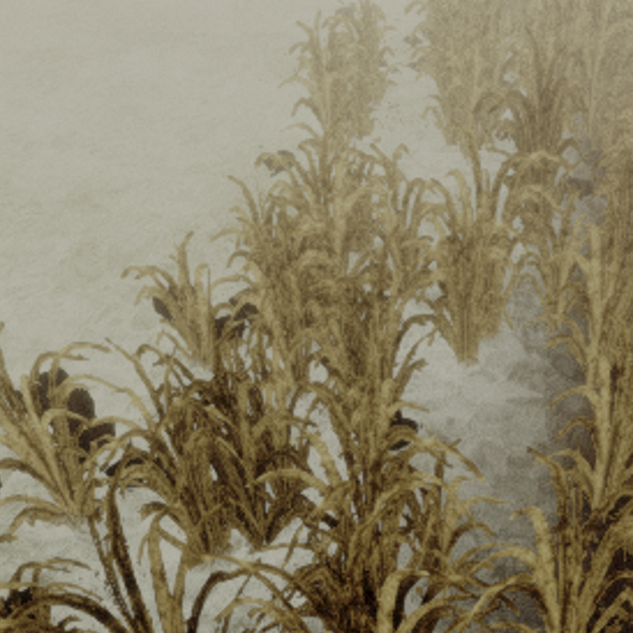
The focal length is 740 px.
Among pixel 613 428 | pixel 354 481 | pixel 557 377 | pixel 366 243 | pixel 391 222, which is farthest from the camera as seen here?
pixel 366 243

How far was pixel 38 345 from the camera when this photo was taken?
688cm

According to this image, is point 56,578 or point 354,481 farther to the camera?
point 56,578

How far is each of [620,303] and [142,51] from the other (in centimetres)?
991

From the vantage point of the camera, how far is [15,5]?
46.7 ft

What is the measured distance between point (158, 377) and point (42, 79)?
727 centimetres

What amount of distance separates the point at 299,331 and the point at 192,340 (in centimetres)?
105

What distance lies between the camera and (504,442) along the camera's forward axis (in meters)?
5.21

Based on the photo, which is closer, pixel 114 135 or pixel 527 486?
pixel 527 486

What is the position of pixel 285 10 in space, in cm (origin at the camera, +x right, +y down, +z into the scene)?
(-53, -581, 1387)

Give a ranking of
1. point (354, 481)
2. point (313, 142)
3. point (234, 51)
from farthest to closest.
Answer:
point (234, 51) > point (313, 142) > point (354, 481)

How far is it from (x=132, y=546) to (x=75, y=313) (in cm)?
289

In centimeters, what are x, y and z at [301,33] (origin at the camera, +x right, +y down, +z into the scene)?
(-21, -500, 1291)

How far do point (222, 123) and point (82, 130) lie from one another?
73.5 inches

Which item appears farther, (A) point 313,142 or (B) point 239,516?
(A) point 313,142

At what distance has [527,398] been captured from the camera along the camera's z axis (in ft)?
18.1

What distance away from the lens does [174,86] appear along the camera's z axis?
37.0 ft

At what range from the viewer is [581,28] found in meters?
8.11

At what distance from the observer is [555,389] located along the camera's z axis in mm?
5542

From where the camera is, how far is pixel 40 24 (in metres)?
13.5

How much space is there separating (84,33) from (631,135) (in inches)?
403

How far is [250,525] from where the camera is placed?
4.40m

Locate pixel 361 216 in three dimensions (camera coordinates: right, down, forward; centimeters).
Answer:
(45, -95, 688)
